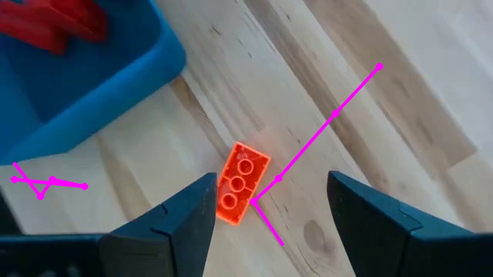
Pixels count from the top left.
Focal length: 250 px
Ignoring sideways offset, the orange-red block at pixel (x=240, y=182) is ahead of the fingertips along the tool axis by 0.088 meters.
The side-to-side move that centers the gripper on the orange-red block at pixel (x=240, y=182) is 0.020 meters left.
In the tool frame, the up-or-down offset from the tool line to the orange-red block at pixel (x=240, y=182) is 0.053 meters down.
